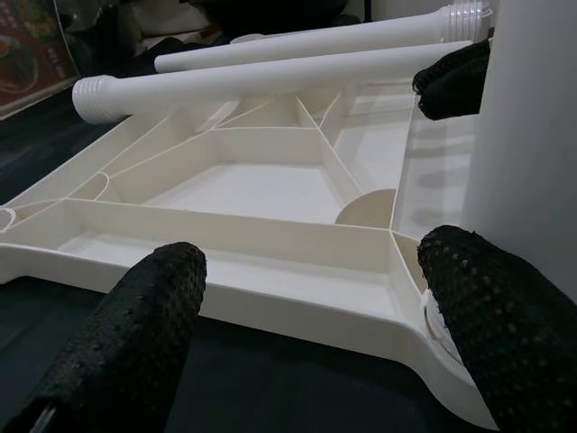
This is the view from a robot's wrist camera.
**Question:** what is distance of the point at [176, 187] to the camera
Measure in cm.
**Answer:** 31.1

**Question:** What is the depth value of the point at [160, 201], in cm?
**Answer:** 29.6

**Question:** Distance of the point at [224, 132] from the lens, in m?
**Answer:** 0.317

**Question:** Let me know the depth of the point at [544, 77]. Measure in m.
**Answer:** 0.064

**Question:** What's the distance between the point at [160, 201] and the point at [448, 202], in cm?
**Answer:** 21.7

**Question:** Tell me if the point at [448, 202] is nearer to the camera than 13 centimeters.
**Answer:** No.

